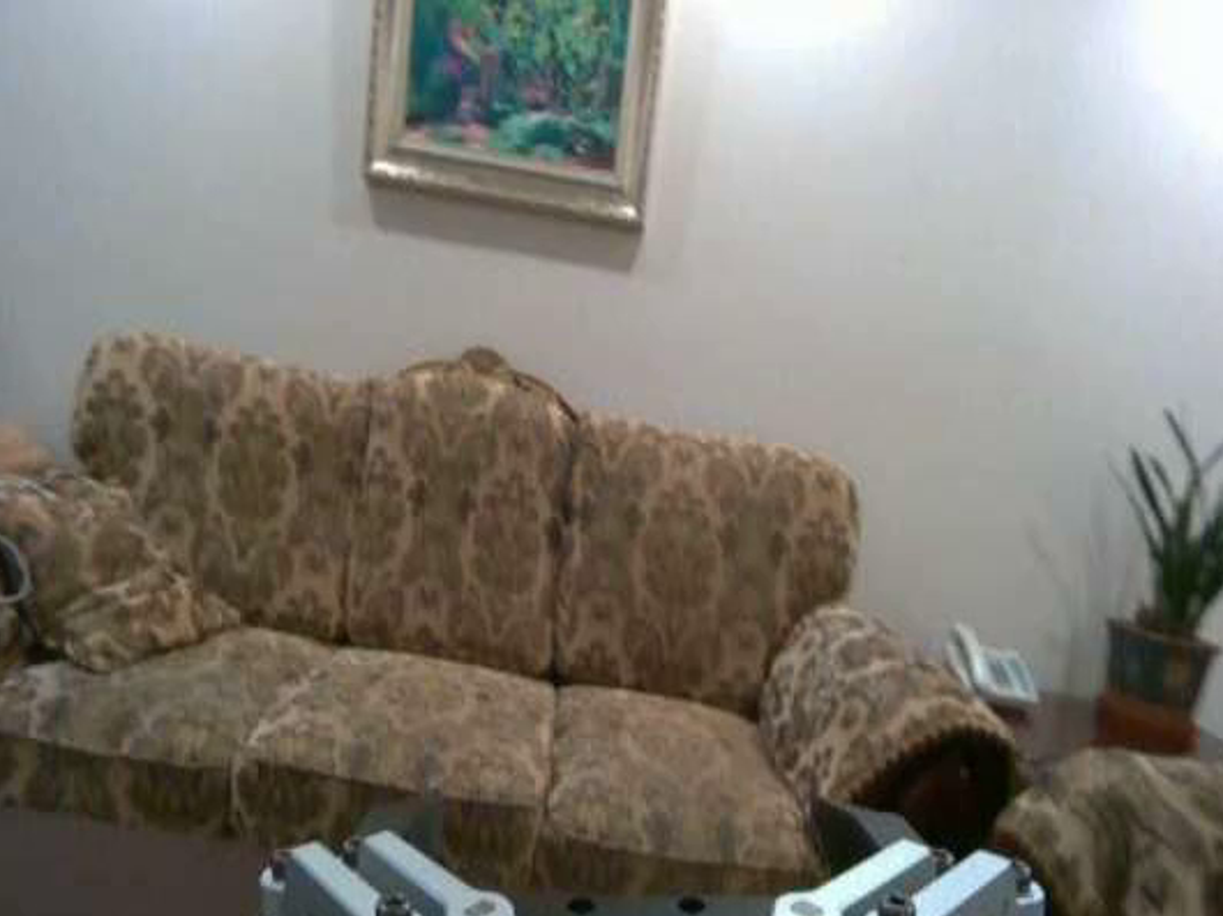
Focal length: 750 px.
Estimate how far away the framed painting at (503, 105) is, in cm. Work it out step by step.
Actual size ≈ 79.8 cm
Edge pixels: (369, 98), (652, 114)
Apparent size = sqrt((652 - 369)^2 + (114 - 98)^2) = 283 px
Distance = focal length * actual size / apparent size = 750 * 79.8 / 283 = 211.5 cm
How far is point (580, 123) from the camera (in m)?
2.123
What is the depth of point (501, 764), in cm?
140.8
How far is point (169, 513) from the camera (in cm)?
190.6
